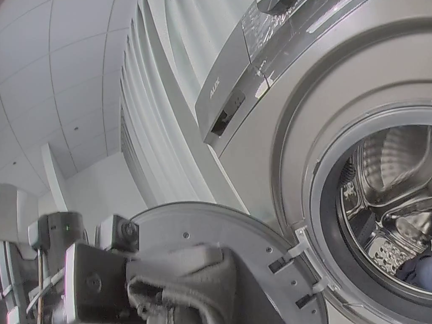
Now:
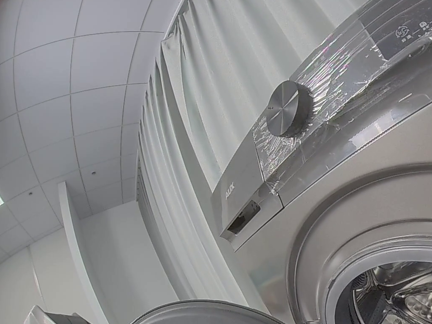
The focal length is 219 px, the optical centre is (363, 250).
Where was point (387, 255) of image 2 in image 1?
[376, 122]
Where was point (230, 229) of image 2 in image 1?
[214, 130]
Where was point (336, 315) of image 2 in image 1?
[322, 209]
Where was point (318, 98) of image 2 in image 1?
out of view
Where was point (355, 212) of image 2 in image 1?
[342, 82]
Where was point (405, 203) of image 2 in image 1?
[395, 64]
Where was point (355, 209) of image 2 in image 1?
[343, 78]
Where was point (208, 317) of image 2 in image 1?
[188, 216]
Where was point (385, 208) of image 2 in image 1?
[374, 72]
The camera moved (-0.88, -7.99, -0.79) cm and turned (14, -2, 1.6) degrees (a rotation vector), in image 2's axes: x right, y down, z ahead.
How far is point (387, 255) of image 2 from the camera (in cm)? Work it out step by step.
Match in image 1: (376, 122)
Lens distortion: too large to triangulate
Depth by eye ≈ 22.6 cm
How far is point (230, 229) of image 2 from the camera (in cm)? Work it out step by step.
Match in image 1: (214, 130)
Lens distortion: too large to triangulate
Depth by eye ≈ 36.0 cm
